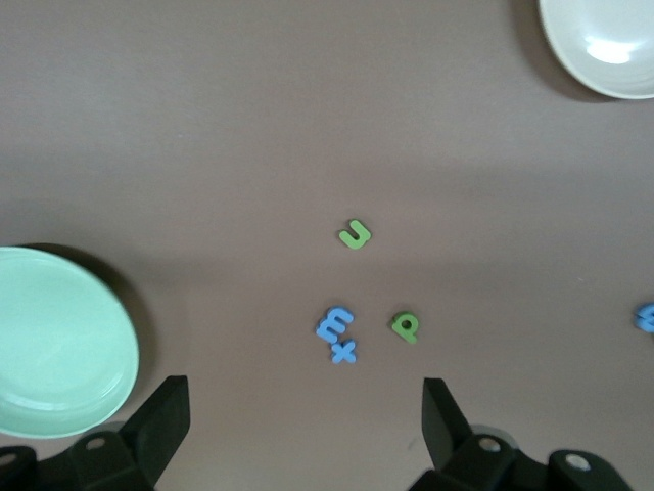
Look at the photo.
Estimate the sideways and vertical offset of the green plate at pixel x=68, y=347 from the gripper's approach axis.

Move 0.249 metres left and 0.054 metres down.

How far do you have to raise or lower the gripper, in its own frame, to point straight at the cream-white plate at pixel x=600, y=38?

0.226 metres up in the wrist view.

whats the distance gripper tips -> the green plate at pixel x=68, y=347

The green plate at pixel x=68, y=347 is 0.337 metres away.

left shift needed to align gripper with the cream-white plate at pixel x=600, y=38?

no

